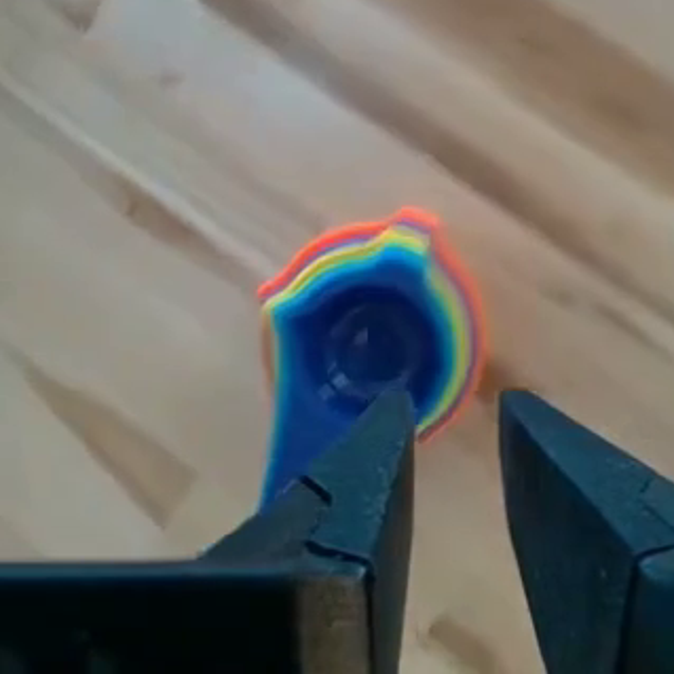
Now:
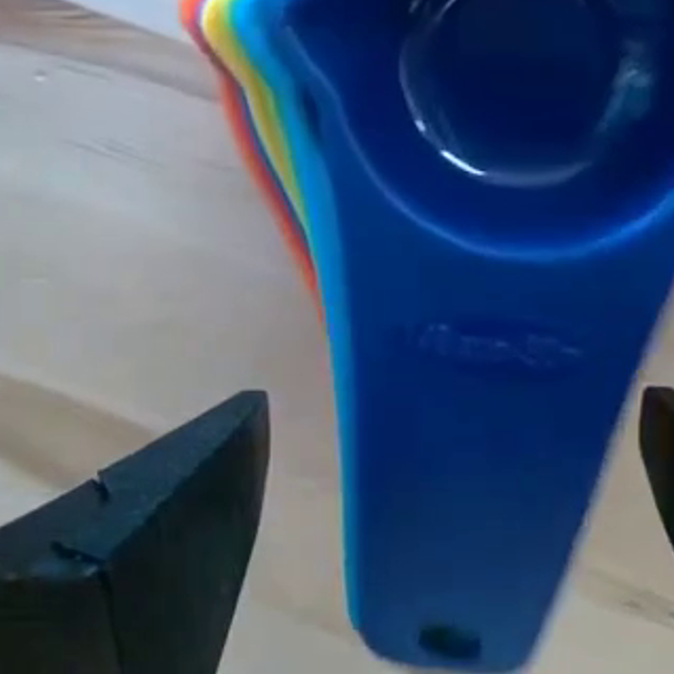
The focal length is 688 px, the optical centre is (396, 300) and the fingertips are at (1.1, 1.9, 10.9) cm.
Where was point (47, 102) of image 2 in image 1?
[178, 279]
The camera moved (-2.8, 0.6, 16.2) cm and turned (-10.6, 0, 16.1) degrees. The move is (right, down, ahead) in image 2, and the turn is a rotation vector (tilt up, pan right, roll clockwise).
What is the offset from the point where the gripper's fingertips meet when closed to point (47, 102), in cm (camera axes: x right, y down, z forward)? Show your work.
In image 1: (178, 279)
Lens distortion: small
Without the rotation = (178, 279) rotated by (10.6, 0, -16.1) degrees = (160, 214)
Parallax in x = 160 − 47 = 113 px
Pixels from centre = 160 − 396 = -236 px
Depth = (focal length × move right − pixels from centre × move ahead) / parallax = (688 × (-2.8) − (-236) × 16.2) / 113 = (-1926.4 − (-3823.2)) / 113 = 1896.8 / 113 = 16.8 cm
Right of the camera ≈ -8.7 cm
Down from the camera ≈ -4.9 cm
From the fingertips = (right, down, depth) − fingertips = (-8.7, -4.9, 16.8) − (1.1, 1.9, 10.9) = (-9.8, -6.8, 5.9) cm
Between the fingers? no
